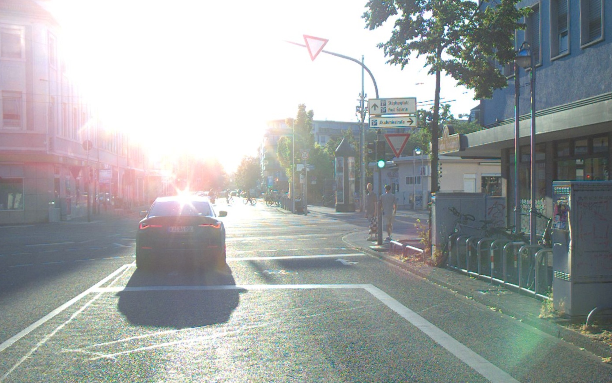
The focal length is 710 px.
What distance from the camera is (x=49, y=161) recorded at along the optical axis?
41.4 metres

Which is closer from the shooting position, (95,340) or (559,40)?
(95,340)

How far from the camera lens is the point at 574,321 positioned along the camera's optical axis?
8.49 metres

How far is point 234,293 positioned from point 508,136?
10.6 m

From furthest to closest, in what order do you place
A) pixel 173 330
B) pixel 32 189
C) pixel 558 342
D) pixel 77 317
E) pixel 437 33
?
pixel 32 189 > pixel 437 33 > pixel 77 317 > pixel 173 330 > pixel 558 342

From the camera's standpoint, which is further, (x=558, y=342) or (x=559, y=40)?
(x=559, y=40)

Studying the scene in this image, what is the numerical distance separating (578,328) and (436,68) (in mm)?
8688

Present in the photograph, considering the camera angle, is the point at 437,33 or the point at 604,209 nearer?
the point at 604,209

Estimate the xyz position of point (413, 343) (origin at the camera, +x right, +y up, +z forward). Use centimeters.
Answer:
(114, -153, 749)

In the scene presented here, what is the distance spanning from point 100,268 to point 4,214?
27856mm

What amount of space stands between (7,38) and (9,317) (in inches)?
1395

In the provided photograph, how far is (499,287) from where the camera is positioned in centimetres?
1122

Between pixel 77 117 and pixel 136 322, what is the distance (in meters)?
43.7

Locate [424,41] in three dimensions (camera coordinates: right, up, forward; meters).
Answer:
(2.65, 3.19, 15.85)

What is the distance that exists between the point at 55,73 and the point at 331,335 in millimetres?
40087

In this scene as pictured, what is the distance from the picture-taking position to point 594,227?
8.64m

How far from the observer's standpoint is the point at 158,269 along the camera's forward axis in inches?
593

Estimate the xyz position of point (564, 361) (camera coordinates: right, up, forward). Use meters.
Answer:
(2.46, -1.53, 6.62)

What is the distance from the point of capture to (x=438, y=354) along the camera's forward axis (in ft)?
23.0

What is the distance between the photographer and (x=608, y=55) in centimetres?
1694

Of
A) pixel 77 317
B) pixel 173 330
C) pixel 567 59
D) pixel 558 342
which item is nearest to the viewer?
pixel 558 342

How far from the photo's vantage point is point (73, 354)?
6.98 m

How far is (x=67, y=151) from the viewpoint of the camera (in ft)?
153
